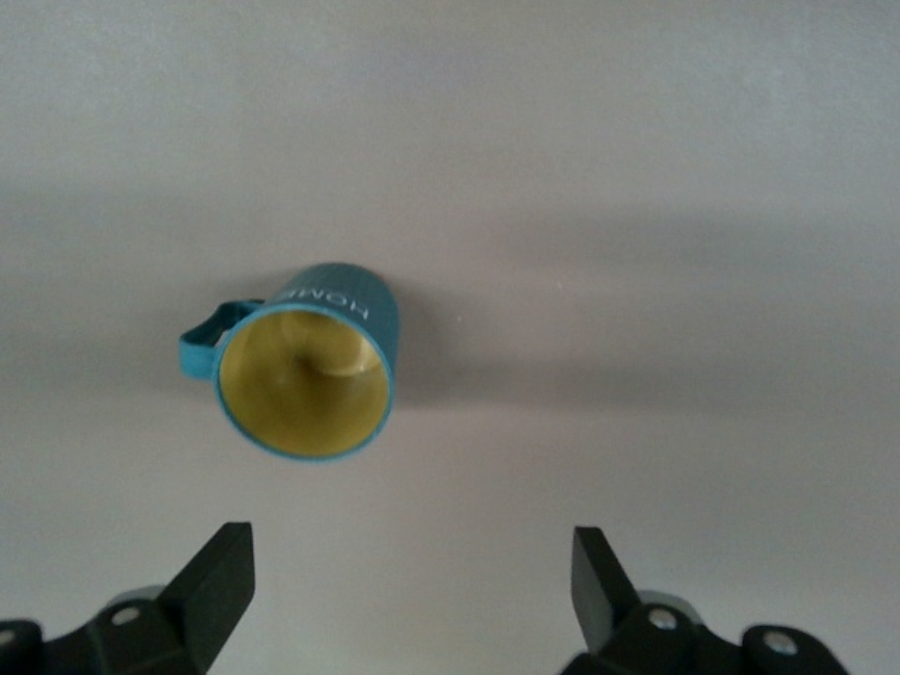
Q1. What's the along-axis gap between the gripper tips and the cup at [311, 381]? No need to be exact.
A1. Around 7 in

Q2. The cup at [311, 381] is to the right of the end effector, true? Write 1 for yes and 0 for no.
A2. 0

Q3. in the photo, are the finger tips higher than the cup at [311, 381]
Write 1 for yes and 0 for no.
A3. 0

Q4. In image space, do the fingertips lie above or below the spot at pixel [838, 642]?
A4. Above

